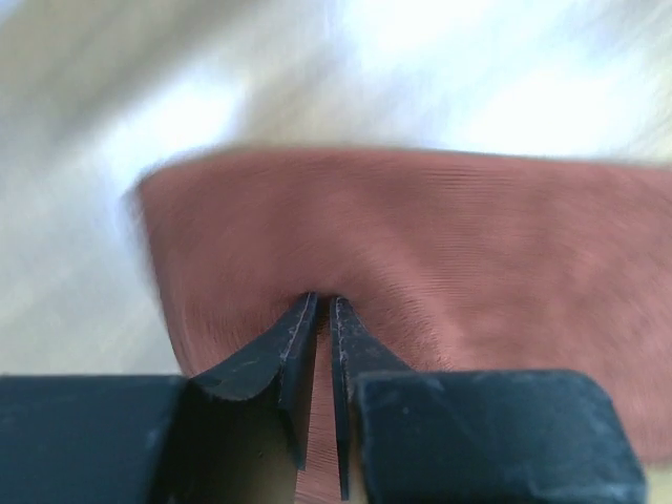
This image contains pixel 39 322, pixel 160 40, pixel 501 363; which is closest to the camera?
pixel 160 40

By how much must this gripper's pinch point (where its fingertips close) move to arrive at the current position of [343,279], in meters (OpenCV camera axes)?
(0.008, -0.008, 0.003)

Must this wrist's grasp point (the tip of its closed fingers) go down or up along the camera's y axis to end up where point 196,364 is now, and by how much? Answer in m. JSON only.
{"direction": "down", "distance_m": 0.025}

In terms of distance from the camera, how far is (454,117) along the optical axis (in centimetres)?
14.1

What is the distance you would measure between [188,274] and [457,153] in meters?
0.10

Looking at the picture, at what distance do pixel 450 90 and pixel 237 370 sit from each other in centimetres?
11.2

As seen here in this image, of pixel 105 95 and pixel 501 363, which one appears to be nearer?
pixel 105 95

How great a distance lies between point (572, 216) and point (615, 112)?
3.9cm

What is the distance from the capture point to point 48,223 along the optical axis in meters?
0.14

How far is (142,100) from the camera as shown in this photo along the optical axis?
127 millimetres

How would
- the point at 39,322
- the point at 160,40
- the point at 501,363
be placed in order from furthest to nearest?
1. the point at 501,363
2. the point at 39,322
3. the point at 160,40

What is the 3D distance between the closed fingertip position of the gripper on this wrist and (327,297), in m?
0.005

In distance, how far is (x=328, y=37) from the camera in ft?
0.42

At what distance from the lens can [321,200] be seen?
0.14 metres

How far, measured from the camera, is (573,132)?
5.83 inches

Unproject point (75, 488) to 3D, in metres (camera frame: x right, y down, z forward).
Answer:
(-0.020, 0.017, 0.030)

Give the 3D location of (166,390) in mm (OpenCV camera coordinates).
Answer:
(-17, 13, 41)

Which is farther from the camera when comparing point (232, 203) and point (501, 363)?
point (501, 363)

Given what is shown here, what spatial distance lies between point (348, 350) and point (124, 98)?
4.09 inches

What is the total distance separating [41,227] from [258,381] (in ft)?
0.35

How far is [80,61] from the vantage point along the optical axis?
0.397ft

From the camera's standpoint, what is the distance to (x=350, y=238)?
0.15 m

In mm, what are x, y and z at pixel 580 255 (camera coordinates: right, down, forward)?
(97, -1, 164)

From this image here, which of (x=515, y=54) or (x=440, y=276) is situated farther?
(x=440, y=276)

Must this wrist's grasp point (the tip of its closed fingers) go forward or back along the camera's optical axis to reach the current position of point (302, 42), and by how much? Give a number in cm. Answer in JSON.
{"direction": "back", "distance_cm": 2.3}

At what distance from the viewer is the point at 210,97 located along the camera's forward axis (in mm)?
129
